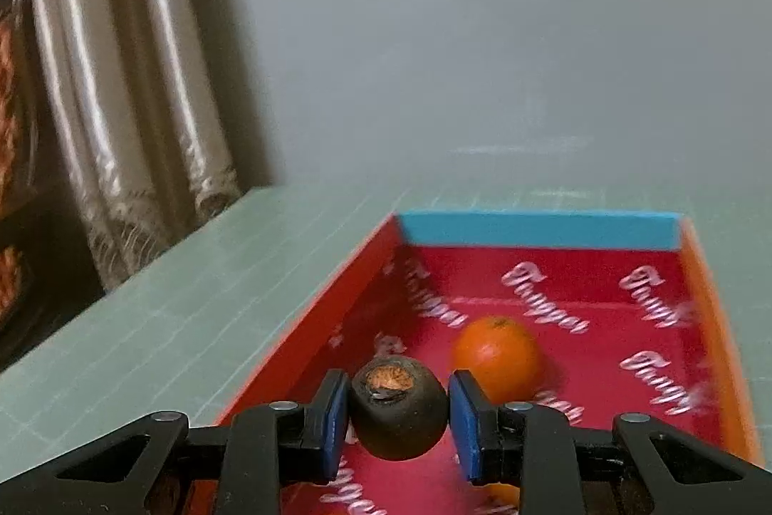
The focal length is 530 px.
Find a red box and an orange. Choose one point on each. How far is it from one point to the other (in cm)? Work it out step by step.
Red box: at (557, 230), depth ≈ 27.9 cm
Orange: at (497, 358), depth ≈ 21.6 cm
Gap across the image ≈ 7.2 cm
Depth gap = 27.9 − 21.6 = 6.3 cm
Distance = √(gap across the image² + depth gap²) = √(7.2² + 6.3²) = 9.6 cm
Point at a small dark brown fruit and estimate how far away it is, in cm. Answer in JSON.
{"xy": [399, 415], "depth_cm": 12.9}
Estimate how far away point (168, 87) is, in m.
0.570
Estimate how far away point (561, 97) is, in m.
0.481
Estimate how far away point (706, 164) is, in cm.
44.5
